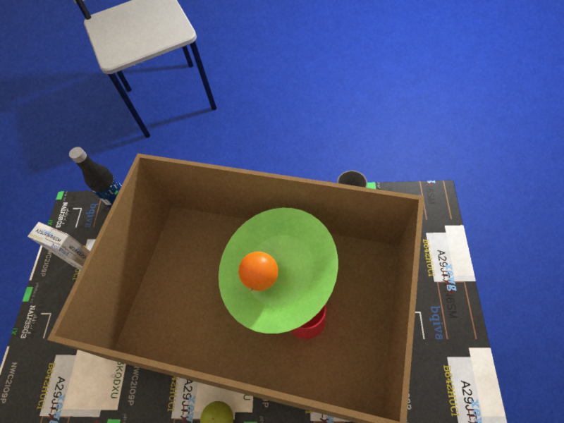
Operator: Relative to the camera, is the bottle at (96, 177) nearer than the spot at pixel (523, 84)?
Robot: yep
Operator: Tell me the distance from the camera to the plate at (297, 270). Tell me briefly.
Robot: Roughly 81.6 centimetres.
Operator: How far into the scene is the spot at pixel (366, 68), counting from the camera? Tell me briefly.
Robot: Roughly 220.8 centimetres.
